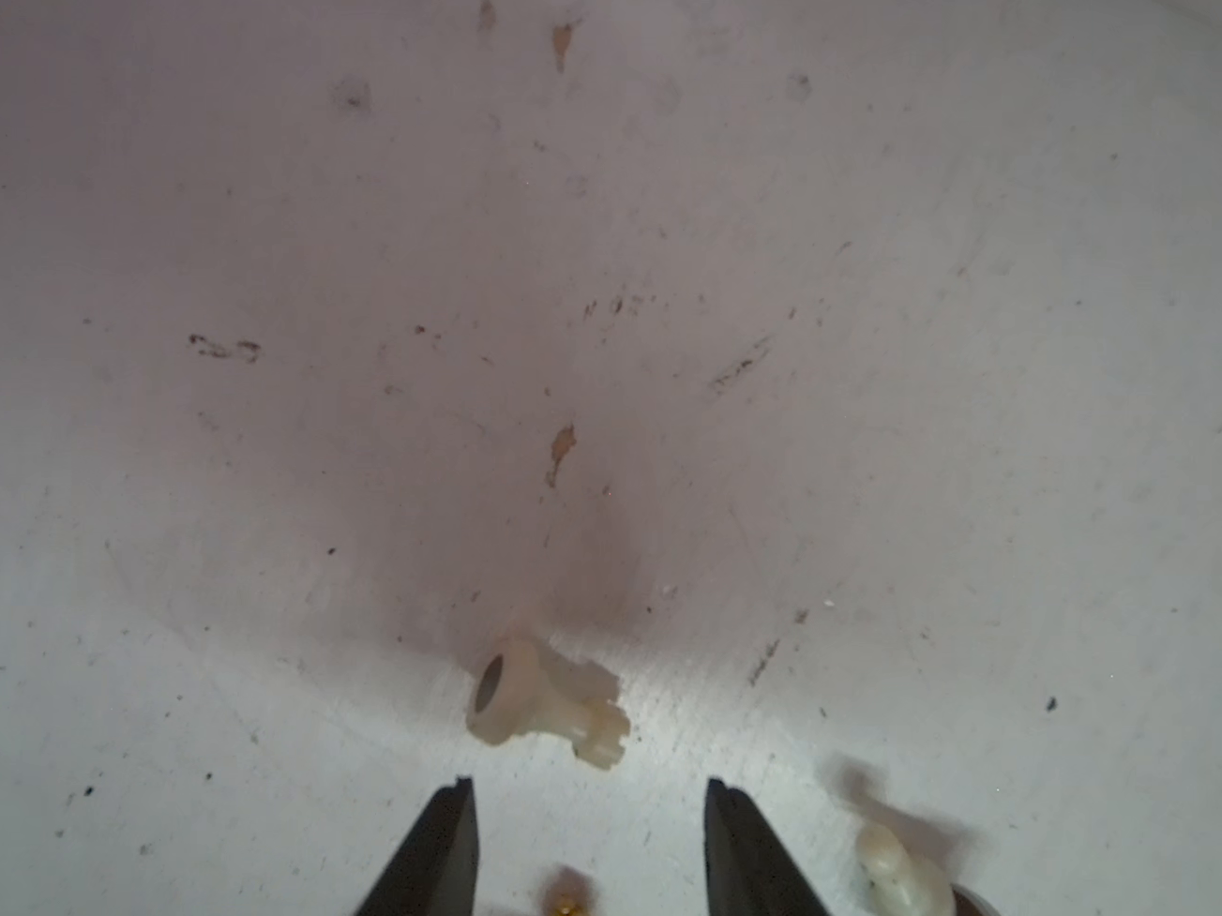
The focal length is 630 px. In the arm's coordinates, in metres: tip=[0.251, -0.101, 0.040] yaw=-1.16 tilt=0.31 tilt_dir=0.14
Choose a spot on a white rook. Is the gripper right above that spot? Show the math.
White rook: at (542, 703)
Where the gripper would land: (573, 733)
Offset right in the picture ≈ -0.006 m
Offset up in the picture ≈ 0.007 m
Picture right, in the arm's axes = (cos(yaw), sin(yaw)) = (cos(-1.16), sin(-1.16)) = (0.399, -0.917)
Picture up, in the arm's axes = (-sin(yaw), cos(yaw)) = (0.917, 0.399)
Move = offset right · picture right + offset up · picture up = -0.006 · (0.399, -0.917) + 0.007 · (0.917, 0.399) = (0.004, 0.008) m
Goal = tip + move = (0.251, -0.101) + (0.004, 0.008) = (0.255, -0.093) m
Distance to move = √(0.004² + 0.008²) = 0.009 m
Lined up (within 0.02 m)? 0.009 < 0.02, so yes
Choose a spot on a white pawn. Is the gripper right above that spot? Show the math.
White pawn: at (899, 888)
Where the gripper would land: (573, 733)
Offset right in the picture ≈ 0.064 m
Offset up in the picture ≈ -0.032 m
Picture right, in the arm's axes = (cos(yaw), sin(yaw)) = (cos(-1.16), sin(-1.16)) = (0.399, -0.917)
Picture up, in the arm's axes = (-sin(yaw), cos(yaw)) = (0.917, 0.399)
Move = offset right · picture right + offset up · picture up = 0.064 · (0.399, -0.917) + (-0.032) · (0.917, 0.399) = (-0.004, -0.071) m
Goal = tip + move = (0.251, -0.101) + (-0.004, -0.071) = (0.247, -0.172) m
Distance to move = √((-0.004)² + (-0.071)²) = 0.071 m
Lined up (within 0.02 m)? 0.071 ≥ 0.02, so no
